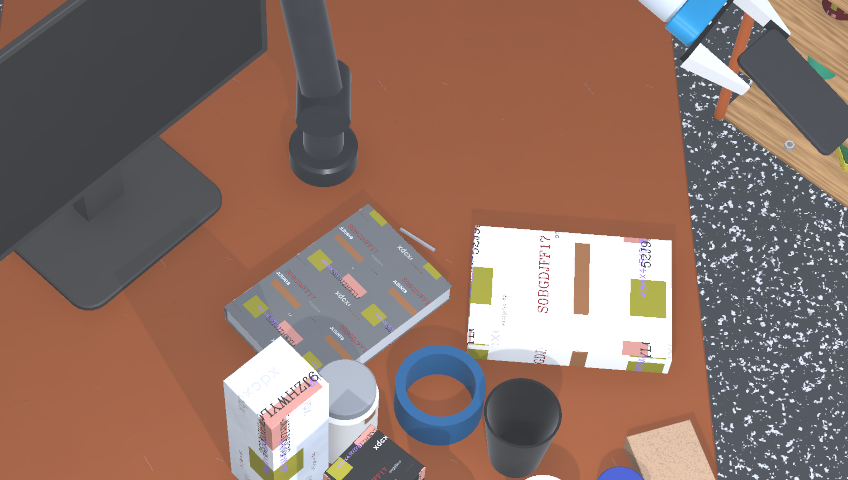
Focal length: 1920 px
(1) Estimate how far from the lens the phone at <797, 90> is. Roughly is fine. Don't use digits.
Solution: seven feet
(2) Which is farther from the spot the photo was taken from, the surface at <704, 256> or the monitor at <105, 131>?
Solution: the surface at <704, 256>
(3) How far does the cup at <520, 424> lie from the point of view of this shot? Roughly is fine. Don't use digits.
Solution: seven feet
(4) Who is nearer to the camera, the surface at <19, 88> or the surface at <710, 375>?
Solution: the surface at <19, 88>
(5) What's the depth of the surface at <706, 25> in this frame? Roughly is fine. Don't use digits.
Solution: seven feet
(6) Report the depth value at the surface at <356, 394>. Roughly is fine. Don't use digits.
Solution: six feet
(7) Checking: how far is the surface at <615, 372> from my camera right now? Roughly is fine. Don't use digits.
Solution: seven feet
